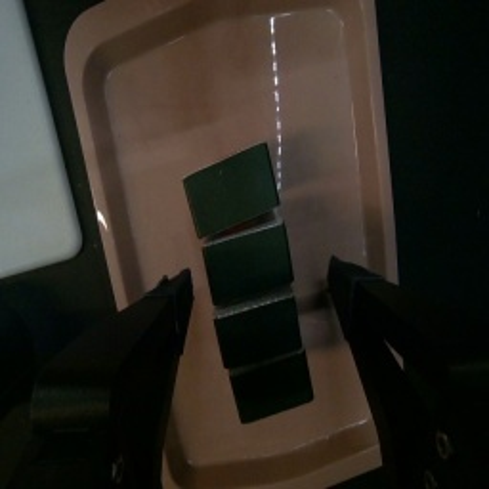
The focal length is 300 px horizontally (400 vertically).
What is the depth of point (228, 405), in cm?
18.5
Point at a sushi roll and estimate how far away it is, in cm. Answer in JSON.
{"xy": [249, 277], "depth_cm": 13.6}
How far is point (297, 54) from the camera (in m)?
0.156
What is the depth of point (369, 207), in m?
0.167
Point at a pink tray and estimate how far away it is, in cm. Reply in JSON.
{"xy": [130, 134], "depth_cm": 15.9}
